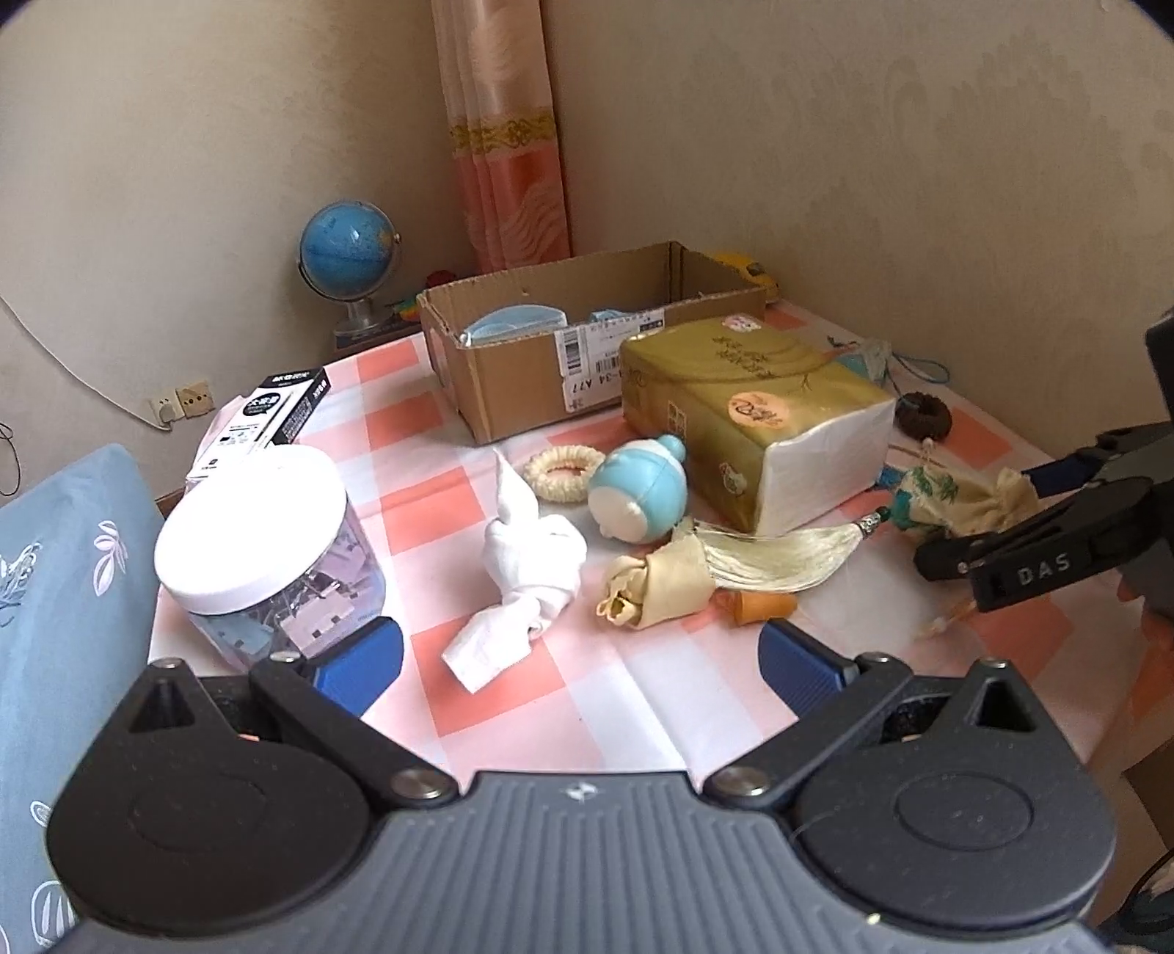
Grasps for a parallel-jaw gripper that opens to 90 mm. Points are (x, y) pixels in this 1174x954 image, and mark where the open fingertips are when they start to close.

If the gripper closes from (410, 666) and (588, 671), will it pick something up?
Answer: Yes

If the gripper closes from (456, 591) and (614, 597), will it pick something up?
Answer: No

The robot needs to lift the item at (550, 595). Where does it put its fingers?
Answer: [[453, 630], [588, 634]]

